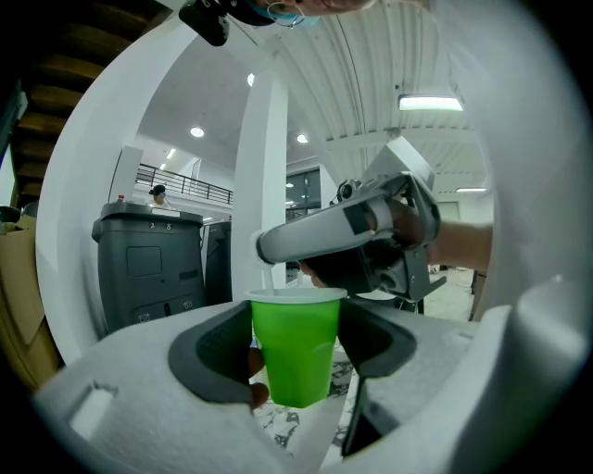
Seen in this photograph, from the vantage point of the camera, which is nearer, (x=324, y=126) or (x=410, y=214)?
(x=410, y=214)

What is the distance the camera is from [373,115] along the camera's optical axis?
1445 millimetres

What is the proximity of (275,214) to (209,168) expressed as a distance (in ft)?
19.494

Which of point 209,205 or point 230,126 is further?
point 209,205

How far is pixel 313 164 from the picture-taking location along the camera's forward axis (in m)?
4.903

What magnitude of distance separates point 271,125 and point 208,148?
5300 millimetres

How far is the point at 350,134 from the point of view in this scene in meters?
1.919

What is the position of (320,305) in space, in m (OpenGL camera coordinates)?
(0.012, -0.039, -0.071)

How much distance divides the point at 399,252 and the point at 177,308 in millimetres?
861

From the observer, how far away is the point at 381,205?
0.099 meters

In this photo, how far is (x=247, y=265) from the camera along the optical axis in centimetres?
67.2

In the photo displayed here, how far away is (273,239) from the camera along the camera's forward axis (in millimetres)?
89

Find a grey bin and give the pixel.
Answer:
[148,268]

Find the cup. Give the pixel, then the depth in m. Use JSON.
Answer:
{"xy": [296, 346], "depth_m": 0.067}

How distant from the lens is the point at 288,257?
3.52 inches

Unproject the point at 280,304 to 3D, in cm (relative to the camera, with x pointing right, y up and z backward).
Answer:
(-0.9, -3.7, -6.9)

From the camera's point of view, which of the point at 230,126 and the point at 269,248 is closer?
the point at 269,248

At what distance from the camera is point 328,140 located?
2110 millimetres
